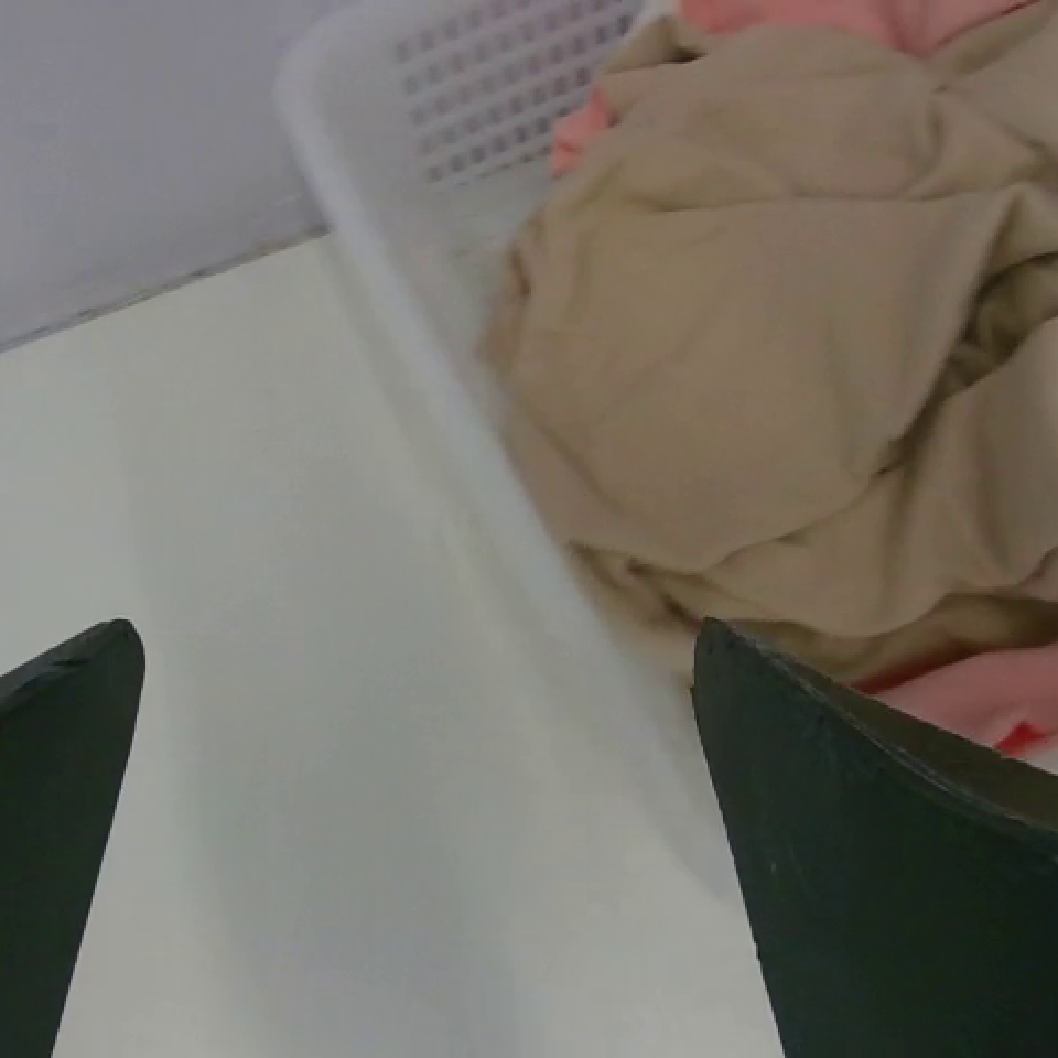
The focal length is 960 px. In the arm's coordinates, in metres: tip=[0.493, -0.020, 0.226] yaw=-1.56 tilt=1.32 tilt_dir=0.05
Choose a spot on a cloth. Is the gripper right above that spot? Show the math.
Cloth: at (884, 265)
Spot straight below the gripper: (506, 826)
Gap right in the picture ≈ 0.129 m
Gap up in the picture ≈ 0.148 m
Picture right, in the arm's axes = (cos(yaw), sin(yaw)) = (cos(-1.56), sin(-1.56)) = (0.011, -1.000)
Picture up, in the arm's axes = (-sin(yaw), cos(yaw)) = (1.000, 0.011)
Move = gap right · picture right + gap up · picture up = 0.129 · (0.011, -1.000) + 0.148 · (1.000, 0.011) = (0.149, -0.127) m
New position = tip + move = (0.493, -0.020) + (0.149, -0.127) = (0.642, -0.147) m
Length of the move = √(0.149² + (-0.127)²) = 0.196 m
Lined up (within 0.02 m)? 0.196 ≥ 0.02, so no
